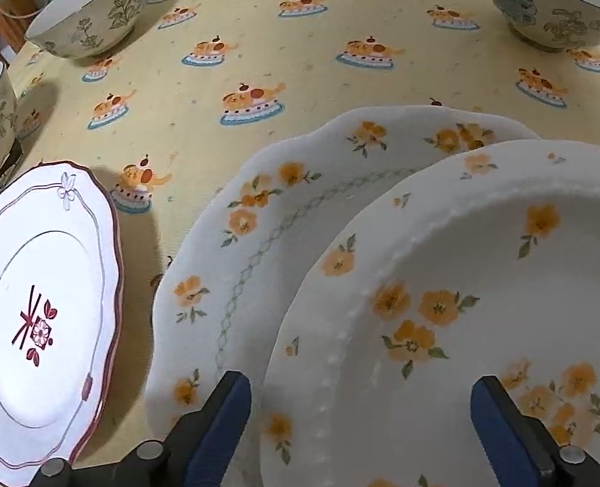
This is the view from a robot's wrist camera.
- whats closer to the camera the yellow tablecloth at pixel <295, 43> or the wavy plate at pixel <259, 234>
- the wavy plate
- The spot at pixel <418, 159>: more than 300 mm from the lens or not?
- no
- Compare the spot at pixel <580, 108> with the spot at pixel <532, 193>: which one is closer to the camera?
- the spot at pixel <532, 193>
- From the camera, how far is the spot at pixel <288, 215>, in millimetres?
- ~146 mm
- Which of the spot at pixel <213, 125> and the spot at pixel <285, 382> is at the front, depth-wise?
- the spot at pixel <285, 382>
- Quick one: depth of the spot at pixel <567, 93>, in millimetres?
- ~184 mm
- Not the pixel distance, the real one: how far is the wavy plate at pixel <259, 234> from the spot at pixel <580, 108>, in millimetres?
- ~217 mm
